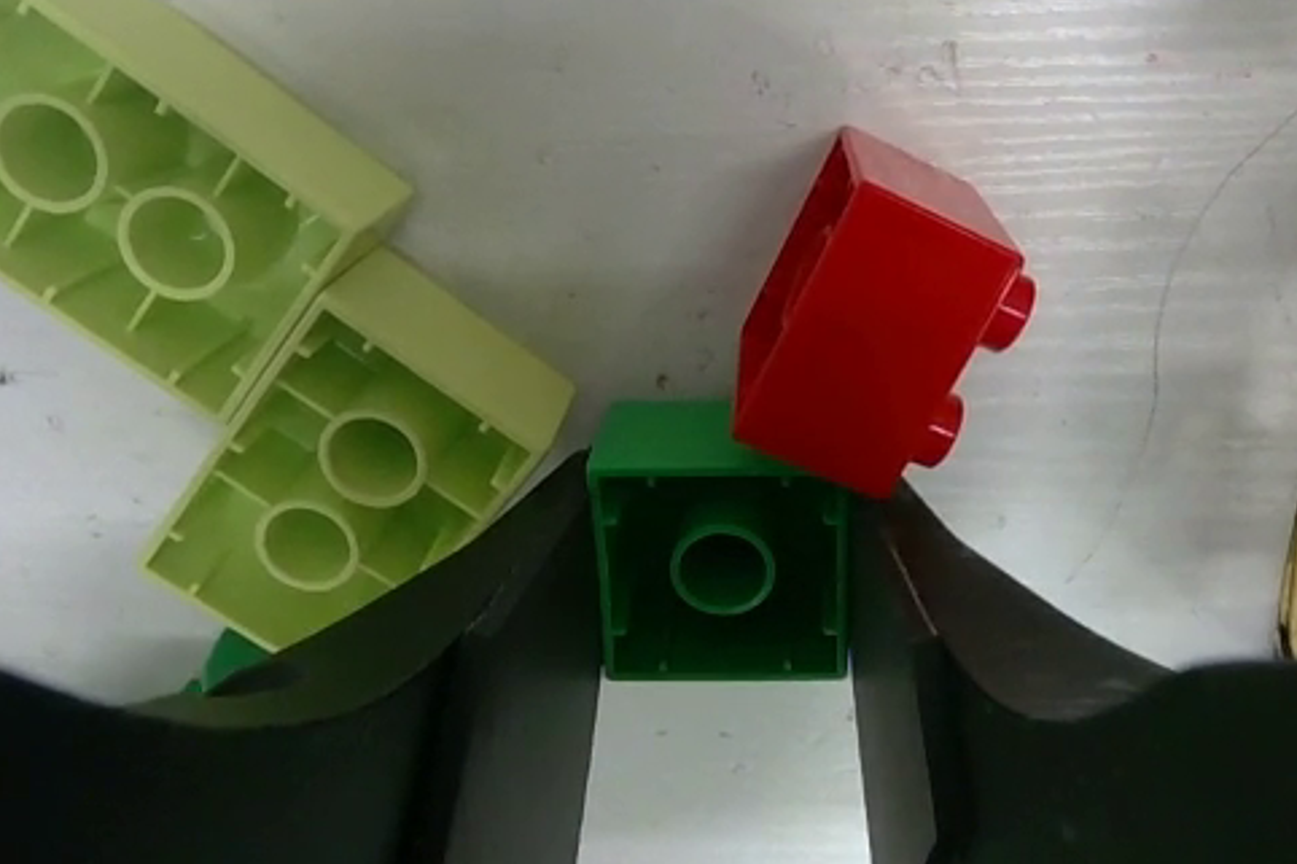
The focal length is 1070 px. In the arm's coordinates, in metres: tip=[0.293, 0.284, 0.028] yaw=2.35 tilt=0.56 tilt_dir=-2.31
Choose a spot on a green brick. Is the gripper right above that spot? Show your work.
Green brick: pixel (722, 542)
Spot straight below the gripper: (729, 470)
Error right in the image ≈ 0.000 m
Error up in the image ≈ -0.001 m
Image right, in the arm's axes = (cos(yaw), sin(yaw)) = (cos(2.35), sin(2.35)) = (-0.703, 0.711)
Image up, in the arm's axes = (-sin(yaw), cos(yaw)) = (-0.711, -0.703)
Move = error right * image right + error up * image up = 0.000 * (-0.703, 0.711) + (-0.001) * (-0.711, -0.703) = (0.001, 0.001) m
New position = tip + move = (0.293, 0.284) + (0.001, 0.001) = (0.294, 0.285) m
Length of the move = sqrt(0.001^2 + 0.001^2) = 0.001 m
Lined up (within 0.02 m)? 0.001 < 0.02, so yes
